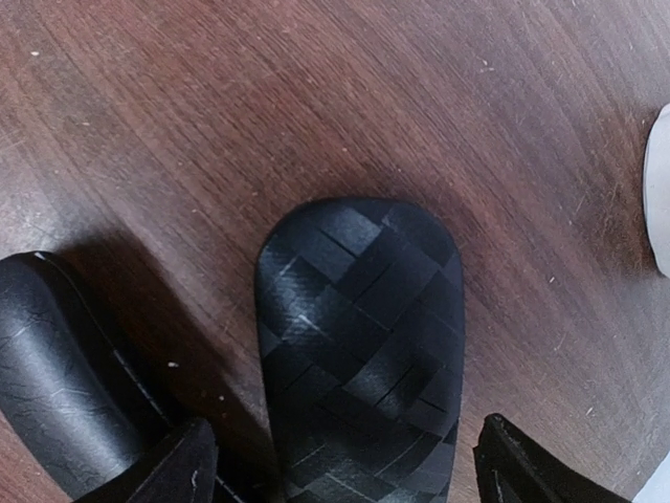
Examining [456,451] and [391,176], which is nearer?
[391,176]

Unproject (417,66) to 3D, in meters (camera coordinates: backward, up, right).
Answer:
(-0.117, 0.067, 0.028)

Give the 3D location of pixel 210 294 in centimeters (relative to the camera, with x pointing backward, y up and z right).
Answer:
(-11.3, -1.5, -4.3)

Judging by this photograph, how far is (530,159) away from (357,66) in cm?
8.1

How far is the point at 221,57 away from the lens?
103mm

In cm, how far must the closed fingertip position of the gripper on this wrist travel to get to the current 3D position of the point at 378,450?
1.0

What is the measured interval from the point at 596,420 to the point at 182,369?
243 millimetres

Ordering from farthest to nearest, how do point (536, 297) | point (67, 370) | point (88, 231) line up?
point (536, 297) → point (88, 231) → point (67, 370)

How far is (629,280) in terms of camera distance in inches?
6.28

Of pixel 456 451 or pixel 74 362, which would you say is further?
pixel 456 451

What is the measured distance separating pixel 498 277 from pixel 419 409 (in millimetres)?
69

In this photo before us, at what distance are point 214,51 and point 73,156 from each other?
6.0 cm

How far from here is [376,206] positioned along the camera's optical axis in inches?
3.66

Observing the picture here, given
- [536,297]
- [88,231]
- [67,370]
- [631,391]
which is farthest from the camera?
[631,391]

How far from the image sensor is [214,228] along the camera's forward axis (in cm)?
11.0

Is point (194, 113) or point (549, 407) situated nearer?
point (194, 113)

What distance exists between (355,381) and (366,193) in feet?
0.204

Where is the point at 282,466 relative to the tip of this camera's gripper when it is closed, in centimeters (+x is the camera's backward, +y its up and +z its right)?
(-0.3, -1.3, -2.0)

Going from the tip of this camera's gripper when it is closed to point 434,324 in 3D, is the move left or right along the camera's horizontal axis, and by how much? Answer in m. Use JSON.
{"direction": "right", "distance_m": 0.024}

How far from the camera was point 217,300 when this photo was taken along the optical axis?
4.47 inches

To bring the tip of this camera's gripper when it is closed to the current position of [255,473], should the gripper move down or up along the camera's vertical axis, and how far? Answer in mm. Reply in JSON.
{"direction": "down", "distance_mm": 39}

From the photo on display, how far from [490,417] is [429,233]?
57 millimetres

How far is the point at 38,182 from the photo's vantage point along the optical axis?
0.306 feet

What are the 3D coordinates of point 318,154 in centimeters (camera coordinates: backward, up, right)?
(-11.4, 3.1, -0.7)

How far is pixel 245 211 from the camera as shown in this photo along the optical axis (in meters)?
0.112

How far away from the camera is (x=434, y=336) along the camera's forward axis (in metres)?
0.093

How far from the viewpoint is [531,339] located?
0.145m
